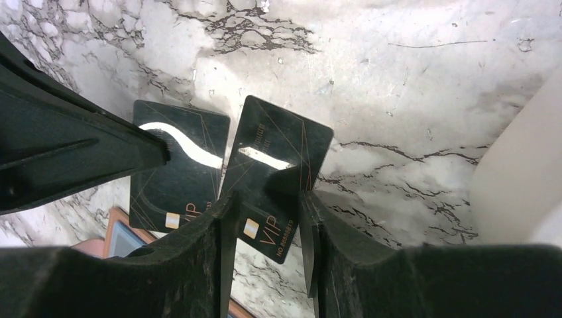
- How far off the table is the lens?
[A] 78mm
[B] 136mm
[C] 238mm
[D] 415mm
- [B] 136mm
